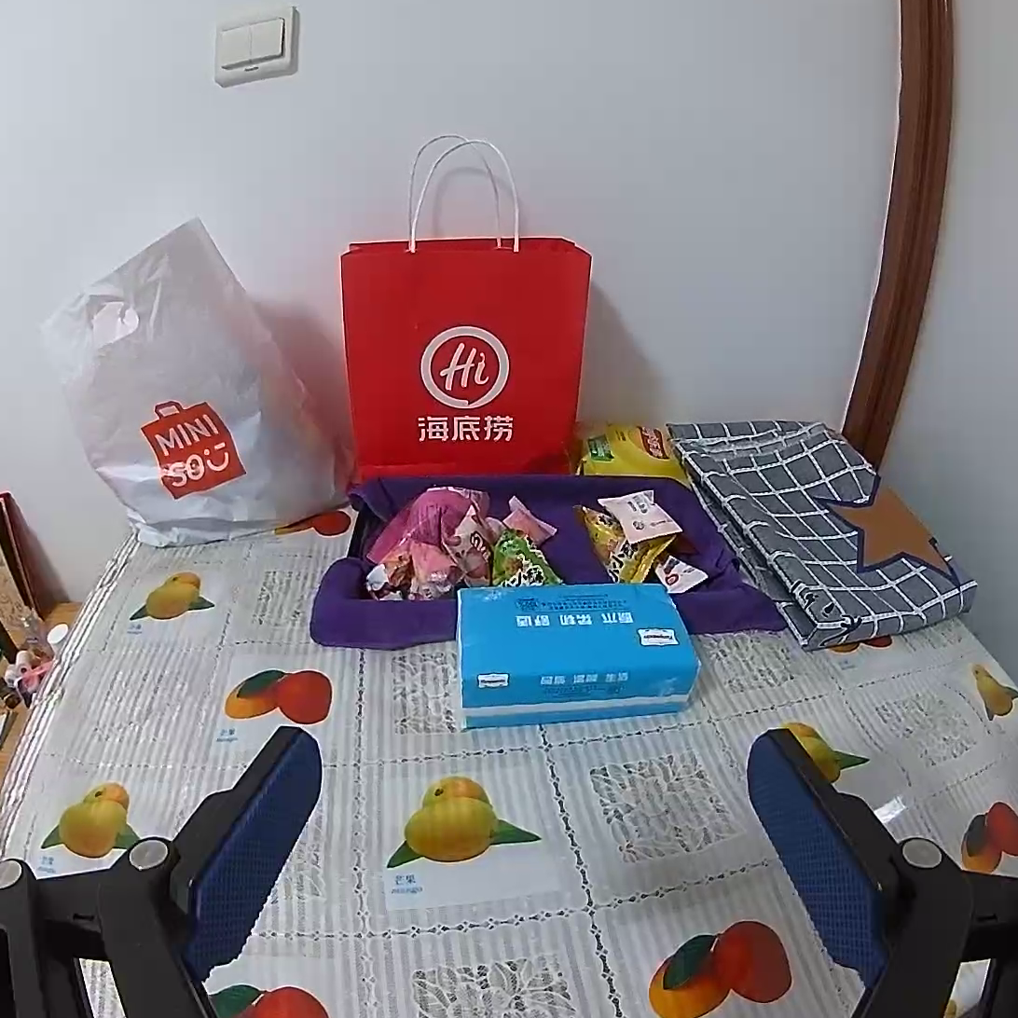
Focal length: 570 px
Measured along the camera's axes, the move that sends the red paper bag @ 463,339 to where the white MINISO plastic bag @ 184,398 is comes to 25 centimeters to the left, 6 centimeters down and 8 centimeters back.
the depth move for the grey checked cloth @ 764,478 to reach the blue tissue pack, relative to the camera, is closer
The answer for where the grey checked cloth @ 764,478 is vertically in the image relative to the blue tissue pack is up.
direction to move the grey checked cloth @ 764,478 to reach the red paper bag @ 463,339, left or right: left
For the white MINISO plastic bag @ 184,398 to get to the blue tissue pack, it must be dragged across the image to the right.
Measured along the camera's axes, the move that sends the red paper bag @ 463,339 to where the purple fabric tray @ 722,604 is comes to 22 centimeters to the right, 25 centimeters down and 5 centimeters back.
